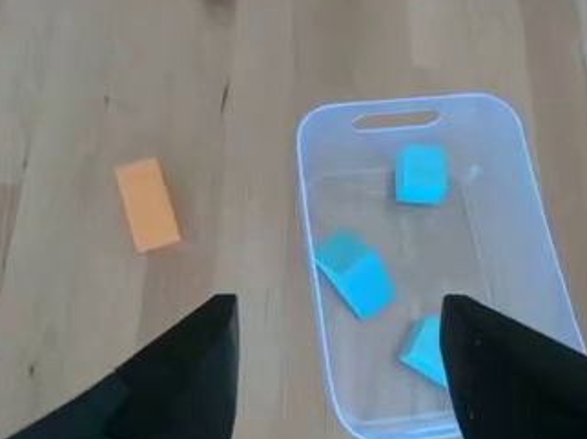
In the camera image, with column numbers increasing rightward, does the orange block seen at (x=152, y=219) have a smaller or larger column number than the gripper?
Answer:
smaller
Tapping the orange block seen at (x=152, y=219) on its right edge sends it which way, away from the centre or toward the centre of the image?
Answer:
away from the centre
